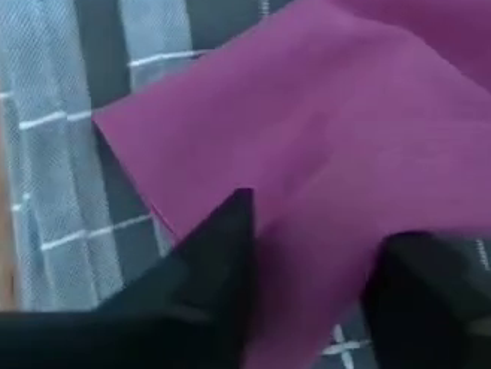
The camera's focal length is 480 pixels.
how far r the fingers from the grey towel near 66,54 7.9 cm from the fingertips.
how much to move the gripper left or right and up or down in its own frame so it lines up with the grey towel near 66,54 Shift 6.5 cm left and 2.8 cm up.
